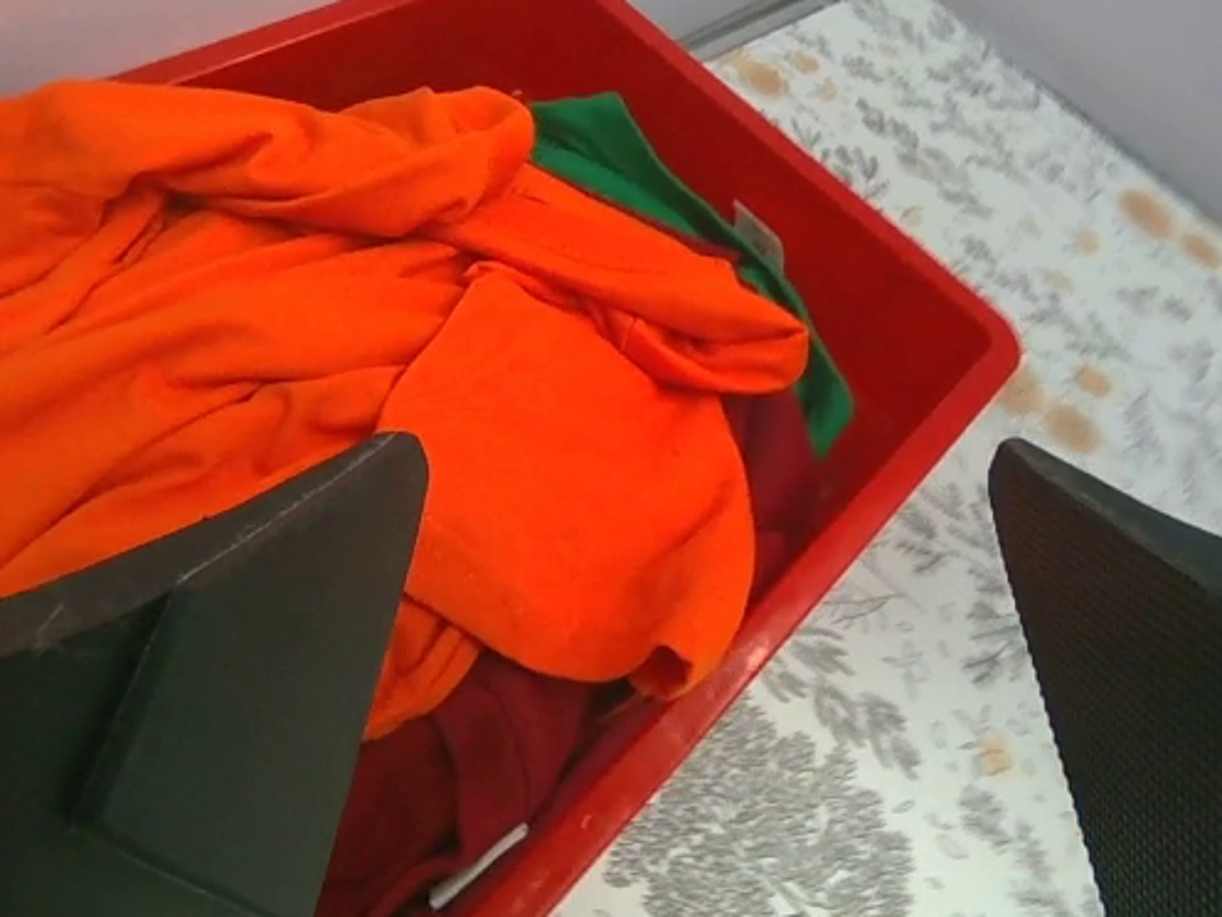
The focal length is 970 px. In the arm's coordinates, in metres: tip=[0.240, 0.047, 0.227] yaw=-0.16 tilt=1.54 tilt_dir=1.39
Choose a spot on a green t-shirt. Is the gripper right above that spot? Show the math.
Green t-shirt: pixel (619, 161)
Where the gripper would land: (545, 708)
Error right in the picture ≈ 0.014 m
Error up in the picture ≈ 0.252 m
Picture right, in the arm's axes = (cos(yaw), sin(yaw)) = (cos(-0.16), sin(-0.16)) = (0.987, -0.159)
Picture up, in the arm's axes = (-sin(yaw), cos(yaw)) = (0.159, 0.987)
Move = error right * picture right + error up * picture up = 0.014 * (0.987, -0.159) + 0.252 * (0.159, 0.987) = (0.054, 0.246) m
New position = tip + move = (0.240, 0.047) + (0.054, 0.246) = (0.294, 0.293) m
Distance to move = sqrt(0.054^2 + 0.246^2) = 0.252 m
Lined up (within 0.02 m)? 0.252 >= 0.02, so no
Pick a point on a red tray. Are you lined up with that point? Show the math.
Red tray: pixel (927, 299)
Where the gripper would land: (545, 708)
Error right in the picture ≈ 0.138 m
Error up in the picture ≈ 0.178 m
Picture right, in the arm's axes = (cos(yaw), sin(yaw)) = (cos(-0.16), sin(-0.16)) = (0.987, -0.159)
Picture up, in the arm's axes = (-sin(yaw), cos(yaw)) = (0.159, 0.987)
Move = error right * picture right + error up * picture up = 0.138 * (0.987, -0.159) + 0.178 * (0.159, 0.987) = (0.165, 0.154) m
New position = tip + move = (0.240, 0.047) + (0.165, 0.154) = (0.405, 0.201) m
Distance to move = sqrt(0.165^2 + 0.154^2) = 0.226 m
Lined up (within 0.02 m)? 0.226 >= 0.02, so no
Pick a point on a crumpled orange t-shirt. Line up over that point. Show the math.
Crumpled orange t-shirt: pixel (311, 311)
Where the gripper would land: (545, 708)
Error right in the picture ≈ -0.077 m
Error up in the picture ≈ 0.082 m
Picture right, in the arm's axes = (cos(yaw), sin(yaw)) = (cos(-0.16), sin(-0.16)) = (0.987, -0.159)
Picture up, in the arm's axes = (-sin(yaw), cos(yaw)) = (0.159, 0.987)
Move = error right * picture right + error up * picture up = -0.077 * (0.987, -0.159) + 0.082 * (0.159, 0.987) = (-0.063, 0.093) m
New position = tip + move = (0.240, 0.047) + (-0.063, 0.093) = (0.177, 0.140) m
Distance to move = sqrt((-0.063)^2 + 0.093^2) = 0.112 m
Lined up already (within 0.02 m)? 0.112 >= 0.02, so no
